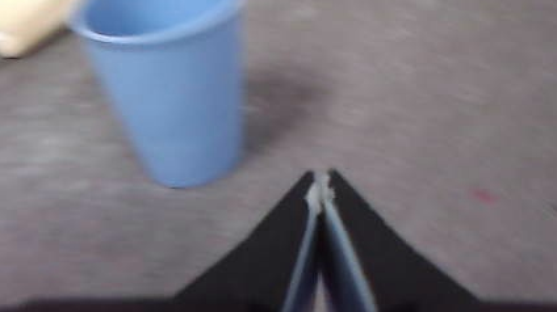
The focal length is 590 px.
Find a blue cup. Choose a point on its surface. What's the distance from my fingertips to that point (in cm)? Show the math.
Where the fingertips would meet: at (321, 185), depth ≈ 13.4 cm
Blue cup: at (167, 112), depth ≈ 29.4 cm
Forward = object depth - fingertip depth = 29.4 - 13.4 = 16.0 cm
Right of the fingertips ≈ -7.7 cm
Down from the fingertips ≈ -0.6 cm
Distance = √(forward² + right² + down²) = √(16.0² + (-7.7)² + (-0.6)²) = 17.8 cm
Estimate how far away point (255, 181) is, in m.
0.34
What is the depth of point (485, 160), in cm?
33.4
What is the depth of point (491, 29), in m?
0.45
